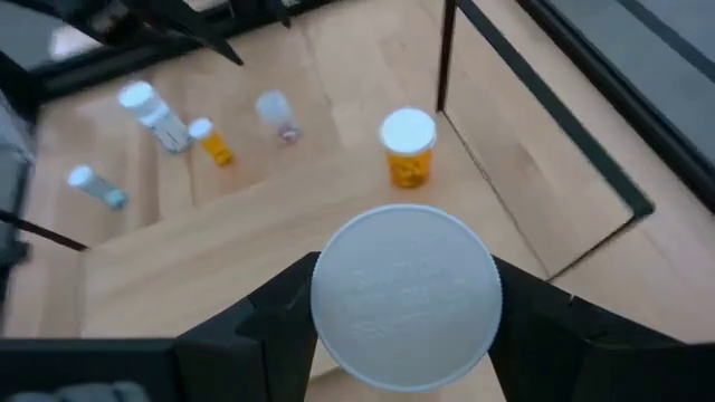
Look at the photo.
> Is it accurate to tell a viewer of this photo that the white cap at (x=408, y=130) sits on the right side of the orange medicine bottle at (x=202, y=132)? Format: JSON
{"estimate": "yes"}
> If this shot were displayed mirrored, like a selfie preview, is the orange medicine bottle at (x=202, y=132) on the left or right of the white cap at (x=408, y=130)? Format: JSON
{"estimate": "right"}
